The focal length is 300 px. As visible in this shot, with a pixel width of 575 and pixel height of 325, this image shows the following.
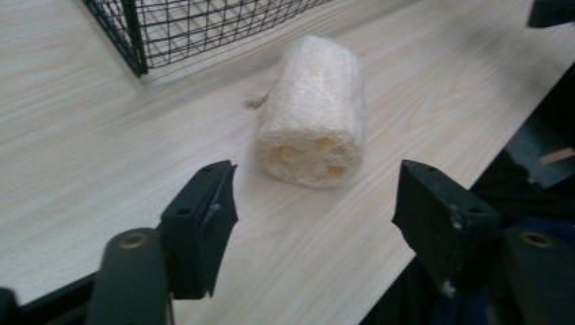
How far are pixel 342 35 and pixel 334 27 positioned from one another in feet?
0.037

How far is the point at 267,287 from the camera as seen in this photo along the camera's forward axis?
0.559ft

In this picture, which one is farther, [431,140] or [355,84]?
[431,140]

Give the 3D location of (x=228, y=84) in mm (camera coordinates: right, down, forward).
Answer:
(-44, -58, 218)

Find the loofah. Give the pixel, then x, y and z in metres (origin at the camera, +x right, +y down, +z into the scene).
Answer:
(312,122), at (0.012, -0.020, 0.148)

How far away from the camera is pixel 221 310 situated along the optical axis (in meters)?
0.159

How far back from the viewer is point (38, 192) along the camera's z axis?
0.156 metres

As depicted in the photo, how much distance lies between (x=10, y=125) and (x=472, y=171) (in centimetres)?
33.0

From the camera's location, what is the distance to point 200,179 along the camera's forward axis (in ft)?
0.287

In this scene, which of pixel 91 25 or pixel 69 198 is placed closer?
pixel 69 198

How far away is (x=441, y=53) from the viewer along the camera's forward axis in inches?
12.36

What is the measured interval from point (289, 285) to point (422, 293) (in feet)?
0.500

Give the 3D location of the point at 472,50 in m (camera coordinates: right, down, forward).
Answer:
(0.212, -0.129, 0.335)

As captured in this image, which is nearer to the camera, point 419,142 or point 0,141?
point 0,141

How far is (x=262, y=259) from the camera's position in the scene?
17.6 cm

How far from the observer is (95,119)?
17.9 centimetres

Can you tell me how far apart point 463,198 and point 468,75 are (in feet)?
0.982

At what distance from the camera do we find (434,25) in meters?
0.333
